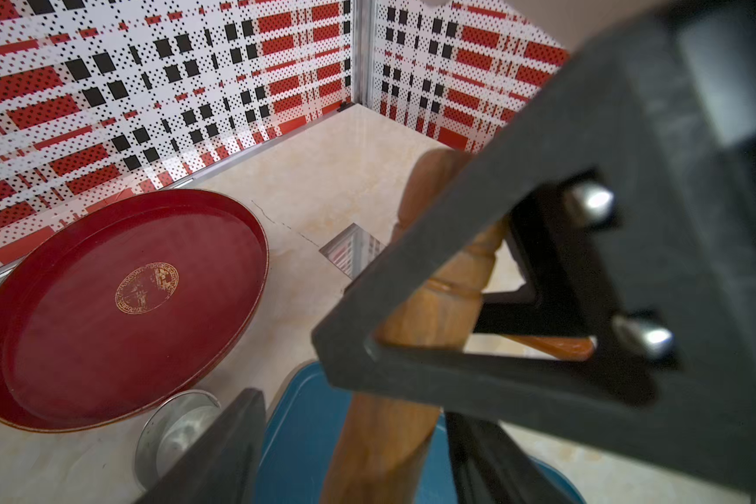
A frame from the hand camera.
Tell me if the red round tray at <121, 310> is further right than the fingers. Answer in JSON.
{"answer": false}

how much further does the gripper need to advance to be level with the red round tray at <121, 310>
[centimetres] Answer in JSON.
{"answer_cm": 20.9}

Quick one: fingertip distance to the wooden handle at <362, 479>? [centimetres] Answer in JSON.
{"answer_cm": 2.0}

